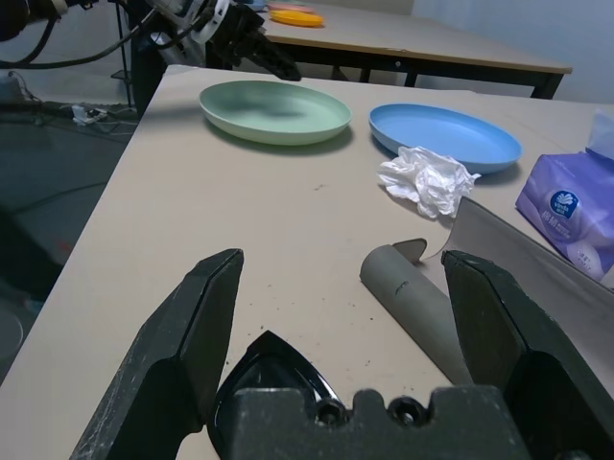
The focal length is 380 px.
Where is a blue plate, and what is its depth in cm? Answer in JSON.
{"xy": [451, 133], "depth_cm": 51.8}
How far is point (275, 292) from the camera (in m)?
0.24
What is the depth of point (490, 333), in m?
0.09
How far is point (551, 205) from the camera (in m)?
0.32
